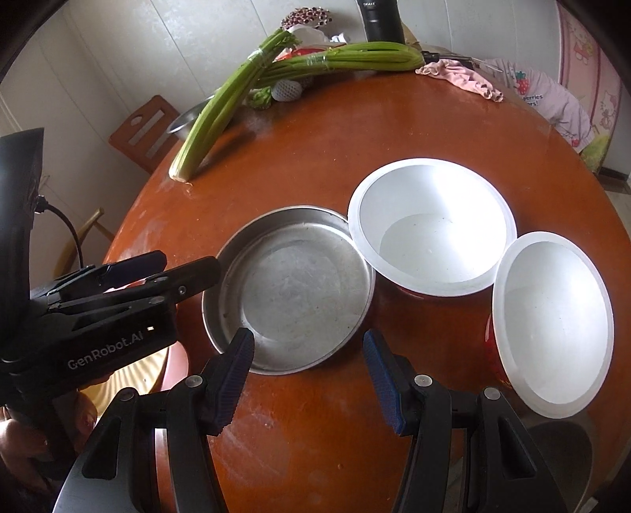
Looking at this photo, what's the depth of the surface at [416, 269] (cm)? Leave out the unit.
16.6
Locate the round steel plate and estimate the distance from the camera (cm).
[289, 287], 18.2 cm
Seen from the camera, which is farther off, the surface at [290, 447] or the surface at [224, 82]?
surface at [224, 82]
